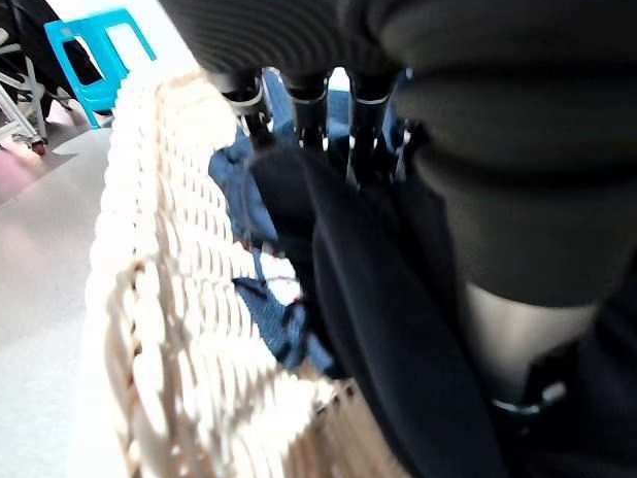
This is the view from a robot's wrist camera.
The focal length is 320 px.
1. distance from camera to pixel column 618, row 443?
That's 65 mm.
2. What is the true 3D distance from pixel column 376, row 133 to pixel column 220, row 61?
Looks like 63 mm.
3. If I'm looking through this camera, how far away is pixel column 228, row 180?
It's about 163 mm away.
4. When you look at this photo, can you tell me which of the two, pixel column 376, row 133 or pixel column 220, row 61, is positioned farther away from the camera that took it?
Pixel column 376, row 133, I'd say.
5. From this vantage point, how far off is pixel column 186, row 97?
I'd say 205 mm.
6. Camera distance of pixel column 308, row 101?
Its depth is about 119 mm.
7. Quick one: depth of pixel column 301, row 339?
103 mm or so.
